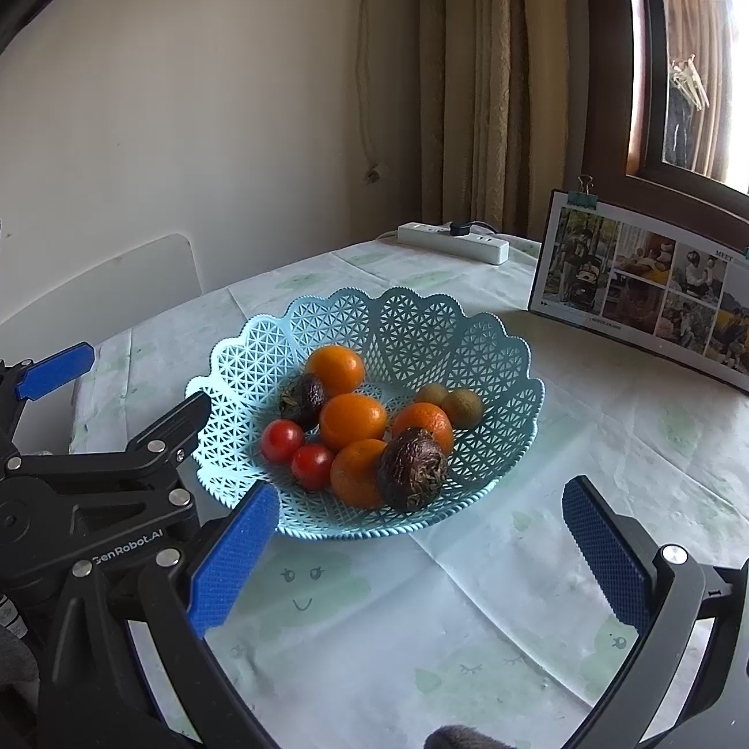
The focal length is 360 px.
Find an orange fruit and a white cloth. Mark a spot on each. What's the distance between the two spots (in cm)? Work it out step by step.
Orange fruit: pixel (355, 464), depth ≈ 17.6 cm
White cloth: pixel (480, 620), depth ≈ 14.3 cm
Offset in the image plane ≈ 9.7 cm
Depth offset = 17.6 - 14.3 = 3.3 cm
Distance = √(offset in the image plane² + depth offset²) = √(9.7² + 3.3²) = 10.2 cm
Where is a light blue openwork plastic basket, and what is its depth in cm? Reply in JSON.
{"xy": [412, 341], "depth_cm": 28.7}
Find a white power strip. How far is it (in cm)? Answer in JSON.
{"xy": [483, 248], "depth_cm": 49.9}
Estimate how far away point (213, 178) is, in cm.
55.4
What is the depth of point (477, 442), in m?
0.209
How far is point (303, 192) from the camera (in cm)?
70.6
